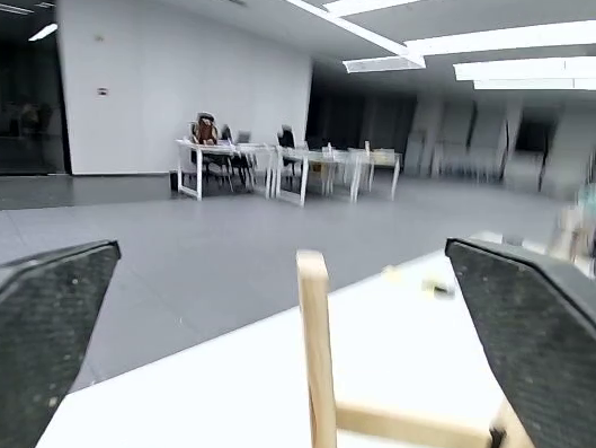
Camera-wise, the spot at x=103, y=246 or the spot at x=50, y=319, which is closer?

spot at x=50, y=319

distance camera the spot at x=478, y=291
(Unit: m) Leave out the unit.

0.091

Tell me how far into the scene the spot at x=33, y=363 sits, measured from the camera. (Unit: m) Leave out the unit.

0.075

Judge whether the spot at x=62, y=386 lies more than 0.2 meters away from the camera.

No

